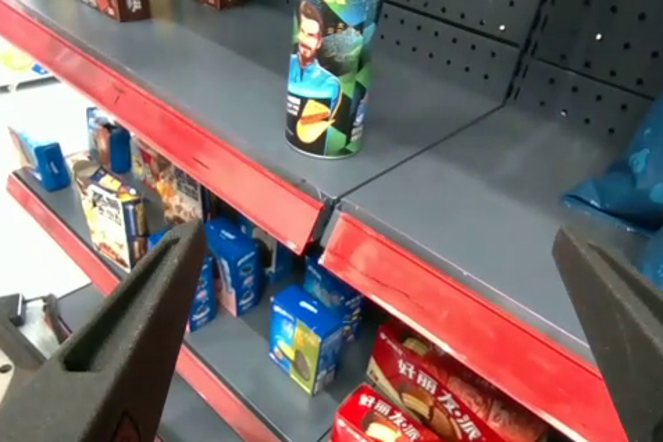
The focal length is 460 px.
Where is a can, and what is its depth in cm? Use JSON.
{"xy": [324, 77], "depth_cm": 32.8}
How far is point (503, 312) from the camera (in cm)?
27.2
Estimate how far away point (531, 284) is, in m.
0.29
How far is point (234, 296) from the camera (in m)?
0.72
